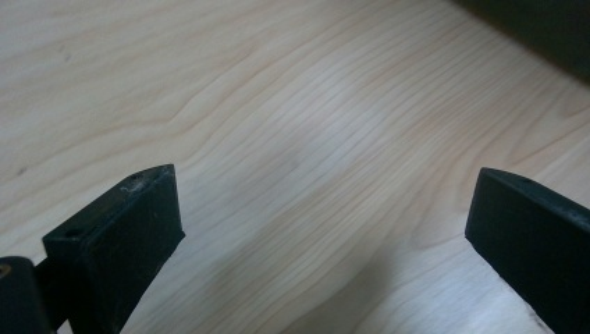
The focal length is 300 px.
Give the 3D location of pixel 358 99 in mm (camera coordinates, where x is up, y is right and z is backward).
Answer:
(36, 33, -160)

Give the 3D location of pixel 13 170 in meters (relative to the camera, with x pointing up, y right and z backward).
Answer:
(-0.001, -0.127, -0.135)

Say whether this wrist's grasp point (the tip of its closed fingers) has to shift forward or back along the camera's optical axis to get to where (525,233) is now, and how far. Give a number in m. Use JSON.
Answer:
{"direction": "back", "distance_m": 0.044}

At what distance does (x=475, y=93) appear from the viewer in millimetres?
165

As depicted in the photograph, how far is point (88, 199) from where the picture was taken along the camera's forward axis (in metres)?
0.130

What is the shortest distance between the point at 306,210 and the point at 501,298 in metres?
0.084

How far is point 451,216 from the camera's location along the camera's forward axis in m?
0.133

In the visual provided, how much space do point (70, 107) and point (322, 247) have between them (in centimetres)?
14.2

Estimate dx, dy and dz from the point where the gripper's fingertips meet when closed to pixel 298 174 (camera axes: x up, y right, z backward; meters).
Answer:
(0.004, -0.008, -0.026)

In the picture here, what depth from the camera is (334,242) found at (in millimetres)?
126

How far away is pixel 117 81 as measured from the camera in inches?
6.29

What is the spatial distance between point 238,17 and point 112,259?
0.168m

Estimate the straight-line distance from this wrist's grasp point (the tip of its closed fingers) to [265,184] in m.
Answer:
0.032

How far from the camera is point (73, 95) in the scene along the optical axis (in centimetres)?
15.5

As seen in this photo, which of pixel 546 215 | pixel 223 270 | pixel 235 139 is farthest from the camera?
pixel 235 139

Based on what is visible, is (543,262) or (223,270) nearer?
(543,262)

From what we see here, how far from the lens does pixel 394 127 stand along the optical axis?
0.153 m

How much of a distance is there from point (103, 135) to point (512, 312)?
192mm

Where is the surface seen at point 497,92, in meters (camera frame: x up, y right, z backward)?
(0.041, 0.112, -0.166)

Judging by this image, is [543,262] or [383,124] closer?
[543,262]

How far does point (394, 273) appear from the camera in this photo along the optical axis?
121mm

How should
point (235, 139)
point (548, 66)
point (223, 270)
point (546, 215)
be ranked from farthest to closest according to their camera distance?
1. point (548, 66)
2. point (235, 139)
3. point (223, 270)
4. point (546, 215)

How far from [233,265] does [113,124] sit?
9.2 centimetres

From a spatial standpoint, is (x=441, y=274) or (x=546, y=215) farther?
(x=441, y=274)

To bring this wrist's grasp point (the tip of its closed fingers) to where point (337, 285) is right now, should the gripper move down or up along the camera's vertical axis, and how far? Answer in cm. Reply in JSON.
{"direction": "down", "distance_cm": 3.9}

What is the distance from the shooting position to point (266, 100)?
6.19 inches

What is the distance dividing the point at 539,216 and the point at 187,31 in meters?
0.188
